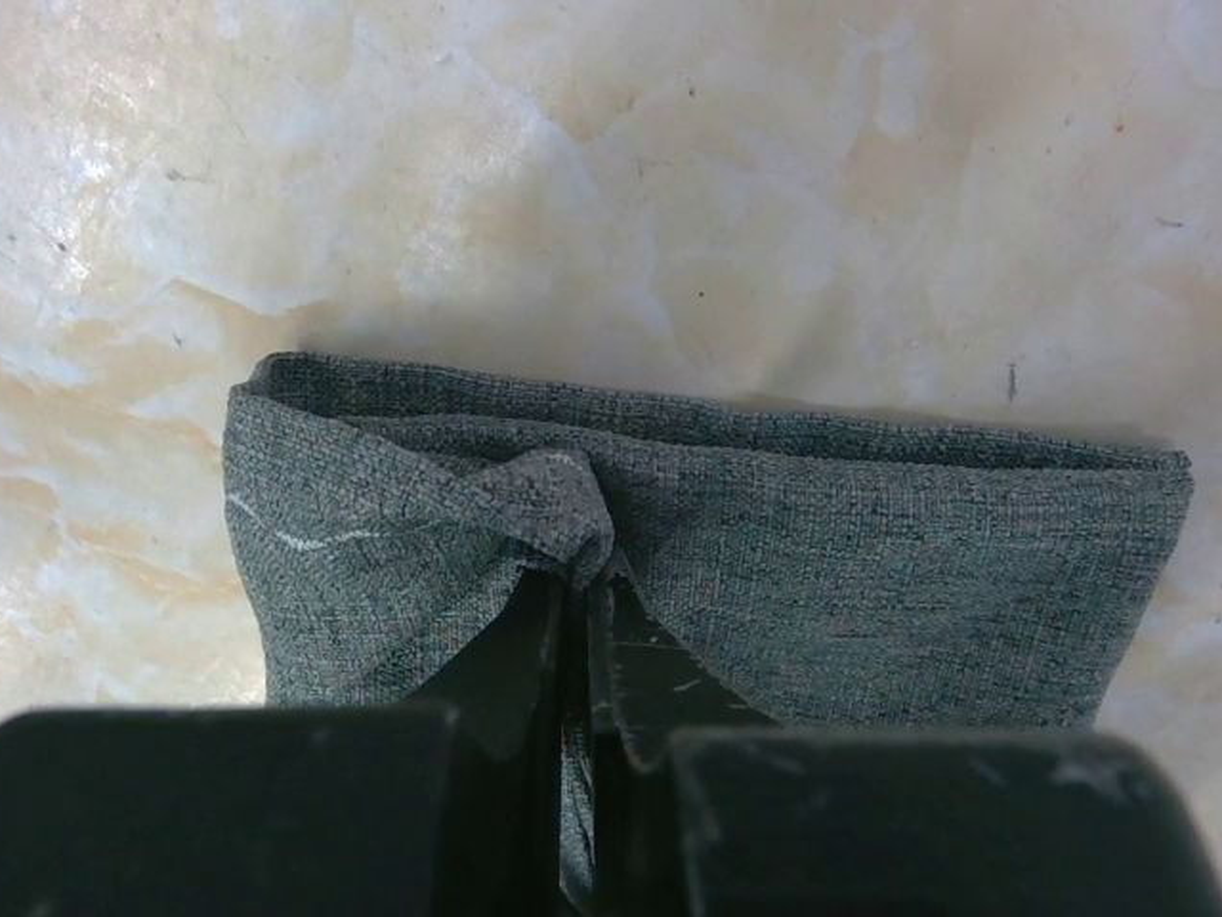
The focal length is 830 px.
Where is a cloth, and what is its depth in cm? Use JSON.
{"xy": [896, 572], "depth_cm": 15.3}
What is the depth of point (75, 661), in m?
0.178
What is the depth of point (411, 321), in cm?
14.2
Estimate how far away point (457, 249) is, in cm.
13.6
